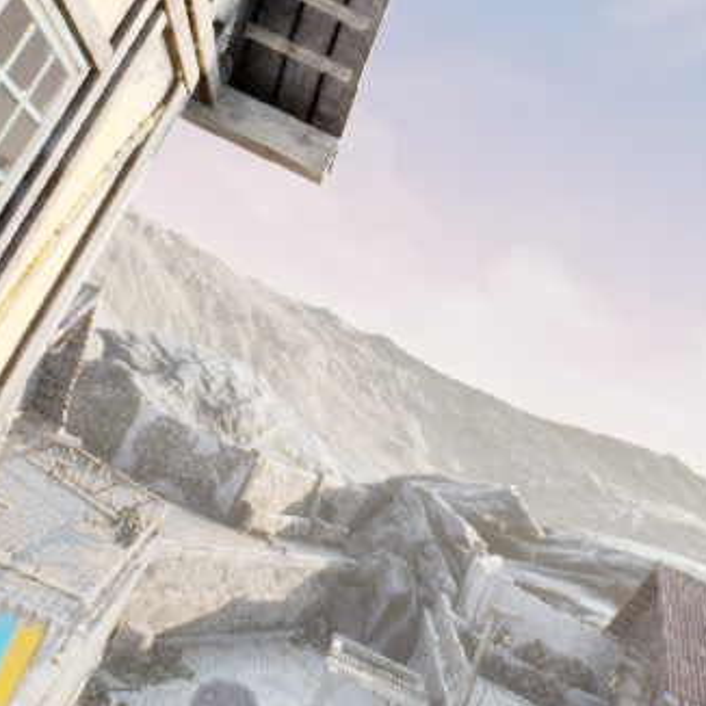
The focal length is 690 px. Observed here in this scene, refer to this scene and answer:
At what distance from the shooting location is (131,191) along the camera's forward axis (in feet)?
12.4

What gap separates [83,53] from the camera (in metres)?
2.44

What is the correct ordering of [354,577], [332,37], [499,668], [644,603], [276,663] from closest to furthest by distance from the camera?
[332,37] < [644,603] < [499,668] < [276,663] < [354,577]

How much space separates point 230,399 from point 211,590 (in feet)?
52.9

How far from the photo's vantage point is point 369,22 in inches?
150

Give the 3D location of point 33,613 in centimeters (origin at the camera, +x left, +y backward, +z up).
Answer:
(152, -360, -119)

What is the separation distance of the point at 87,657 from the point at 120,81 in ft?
58.4

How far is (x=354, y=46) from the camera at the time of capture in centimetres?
391

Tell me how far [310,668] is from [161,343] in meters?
21.1

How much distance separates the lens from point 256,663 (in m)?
28.0

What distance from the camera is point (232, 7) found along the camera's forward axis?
12.1ft

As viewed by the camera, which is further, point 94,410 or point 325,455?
point 325,455

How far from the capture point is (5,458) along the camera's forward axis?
52.2 feet

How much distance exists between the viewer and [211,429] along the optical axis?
3821 cm

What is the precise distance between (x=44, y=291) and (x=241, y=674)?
2568 centimetres

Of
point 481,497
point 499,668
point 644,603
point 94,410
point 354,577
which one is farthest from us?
point 481,497

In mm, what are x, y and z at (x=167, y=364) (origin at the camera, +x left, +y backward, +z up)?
(10737, -41279, -297)

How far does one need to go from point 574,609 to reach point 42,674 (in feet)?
92.6

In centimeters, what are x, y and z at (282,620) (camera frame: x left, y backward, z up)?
(294, -3179, -1091)

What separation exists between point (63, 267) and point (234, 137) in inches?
54.9

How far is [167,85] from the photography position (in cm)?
346

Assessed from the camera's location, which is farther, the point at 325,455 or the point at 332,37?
the point at 325,455
